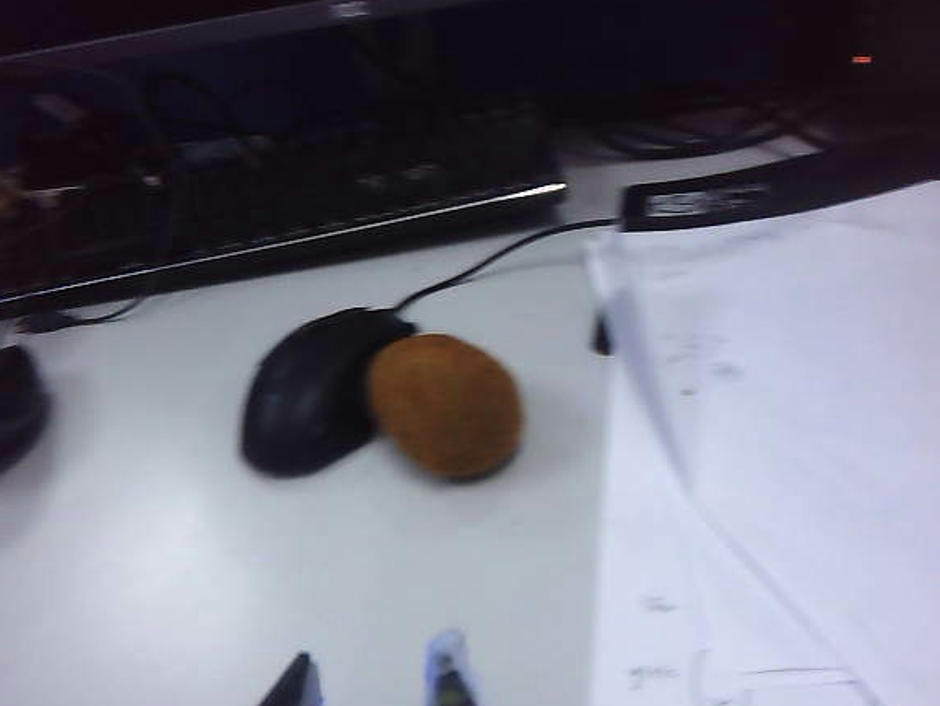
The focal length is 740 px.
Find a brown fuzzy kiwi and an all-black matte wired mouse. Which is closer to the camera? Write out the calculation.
Brown fuzzy kiwi: at (444, 399), depth ≈ 29.1 cm
All-black matte wired mouse: at (308, 415), depth ≈ 33.1 cm
Depths: 29.1 < 33.1
Closer: brown fuzzy kiwi
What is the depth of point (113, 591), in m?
0.297
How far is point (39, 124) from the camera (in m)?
0.621
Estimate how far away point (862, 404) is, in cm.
30.5
